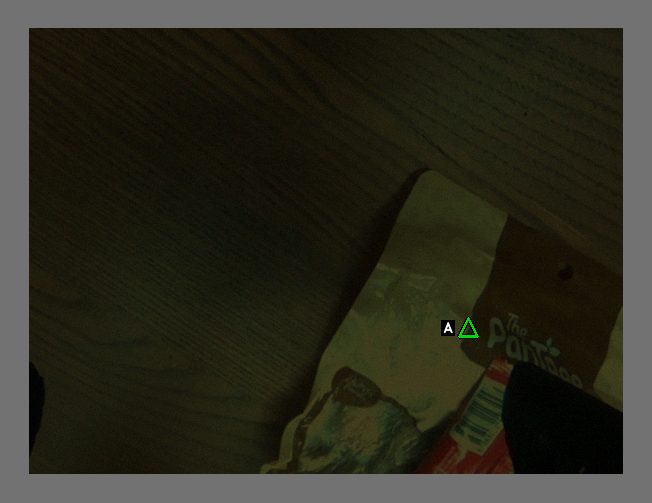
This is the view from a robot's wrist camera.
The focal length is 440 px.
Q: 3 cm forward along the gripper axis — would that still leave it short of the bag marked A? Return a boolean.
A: True
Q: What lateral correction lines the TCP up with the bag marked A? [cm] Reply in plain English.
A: Around 8.8 cm to the right.
